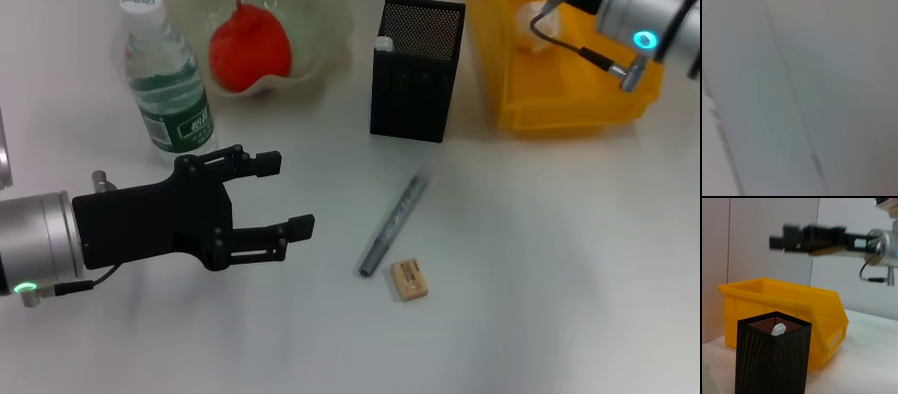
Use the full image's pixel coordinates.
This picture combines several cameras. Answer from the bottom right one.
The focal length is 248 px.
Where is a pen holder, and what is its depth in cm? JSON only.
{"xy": [774, 361], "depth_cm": 30.0}
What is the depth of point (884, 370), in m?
0.47
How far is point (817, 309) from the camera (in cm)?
53.3
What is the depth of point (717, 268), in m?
0.48
